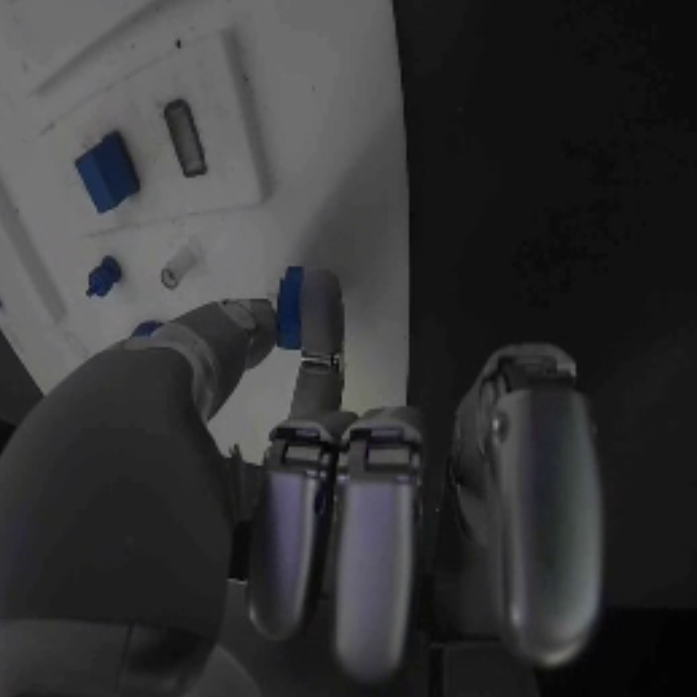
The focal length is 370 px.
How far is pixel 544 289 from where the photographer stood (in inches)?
5.47

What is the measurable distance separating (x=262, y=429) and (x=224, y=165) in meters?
0.14

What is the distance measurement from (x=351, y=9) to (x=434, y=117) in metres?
0.04

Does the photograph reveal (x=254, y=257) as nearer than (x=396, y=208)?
No

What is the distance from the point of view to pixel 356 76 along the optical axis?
0.353ft

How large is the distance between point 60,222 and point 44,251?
3.6cm

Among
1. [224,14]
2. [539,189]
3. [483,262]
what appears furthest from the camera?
[483,262]

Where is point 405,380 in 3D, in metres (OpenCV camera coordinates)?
(0.027, 0.012, 0.175)

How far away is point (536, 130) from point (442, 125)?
32mm

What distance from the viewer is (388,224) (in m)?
0.14

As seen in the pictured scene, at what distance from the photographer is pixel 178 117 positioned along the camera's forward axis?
0.371ft

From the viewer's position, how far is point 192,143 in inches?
4.67

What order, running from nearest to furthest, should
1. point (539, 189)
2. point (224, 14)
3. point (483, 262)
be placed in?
point (224, 14), point (539, 189), point (483, 262)

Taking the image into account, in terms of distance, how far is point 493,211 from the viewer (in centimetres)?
12.8

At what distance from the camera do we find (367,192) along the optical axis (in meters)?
0.13

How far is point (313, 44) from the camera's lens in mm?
103

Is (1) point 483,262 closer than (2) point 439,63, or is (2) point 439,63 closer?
(2) point 439,63

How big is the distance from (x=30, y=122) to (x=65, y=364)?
0.614 ft

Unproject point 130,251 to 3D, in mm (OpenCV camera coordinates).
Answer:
(-112, -43, 166)

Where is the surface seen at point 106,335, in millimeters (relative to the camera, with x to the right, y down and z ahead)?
(-164, -9, 212)

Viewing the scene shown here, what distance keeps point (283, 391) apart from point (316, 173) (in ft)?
0.34

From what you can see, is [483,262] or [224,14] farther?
[483,262]

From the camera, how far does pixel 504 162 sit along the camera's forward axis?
0.12 metres
